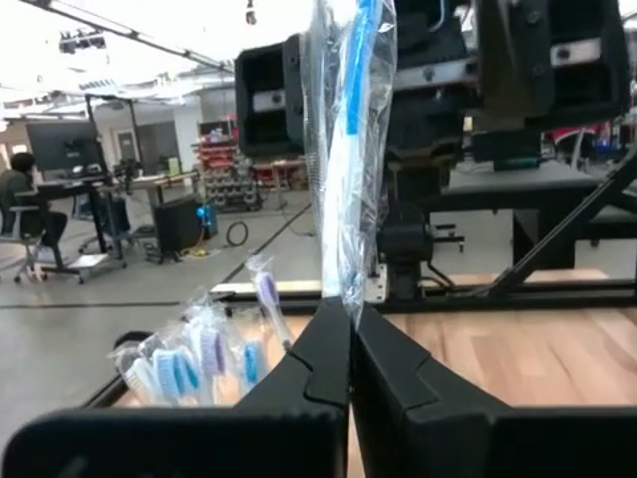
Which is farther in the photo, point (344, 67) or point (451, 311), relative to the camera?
point (451, 311)

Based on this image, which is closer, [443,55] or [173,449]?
[173,449]

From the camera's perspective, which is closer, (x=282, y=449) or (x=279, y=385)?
(x=282, y=449)

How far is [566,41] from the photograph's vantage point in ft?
0.671

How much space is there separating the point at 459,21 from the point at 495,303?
564 millimetres

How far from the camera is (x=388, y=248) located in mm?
693

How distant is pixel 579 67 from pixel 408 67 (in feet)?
0.270

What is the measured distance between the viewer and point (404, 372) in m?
0.069

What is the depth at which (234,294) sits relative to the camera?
0.821m

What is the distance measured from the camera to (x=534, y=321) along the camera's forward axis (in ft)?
2.165

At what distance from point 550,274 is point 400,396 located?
888mm

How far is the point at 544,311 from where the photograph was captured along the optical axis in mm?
692

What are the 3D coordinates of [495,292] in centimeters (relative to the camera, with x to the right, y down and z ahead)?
(29.6, 9.0, 72.4)

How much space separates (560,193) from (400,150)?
91.7 centimetres

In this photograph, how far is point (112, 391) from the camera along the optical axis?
21.44 inches

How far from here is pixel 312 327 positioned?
0.089 m

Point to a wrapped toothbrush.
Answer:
[345, 146]

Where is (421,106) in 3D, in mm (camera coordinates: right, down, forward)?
(54, -70, 229)
